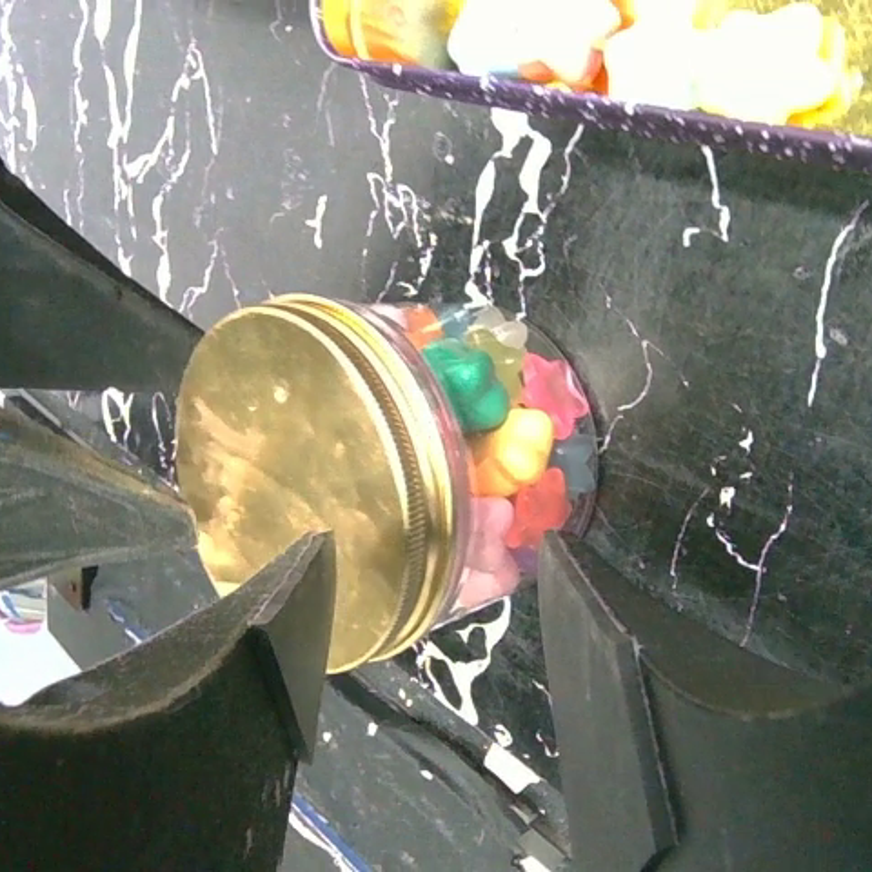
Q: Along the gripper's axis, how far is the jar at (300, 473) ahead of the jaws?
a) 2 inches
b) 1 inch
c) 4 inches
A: b
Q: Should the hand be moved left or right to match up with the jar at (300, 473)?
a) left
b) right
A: a
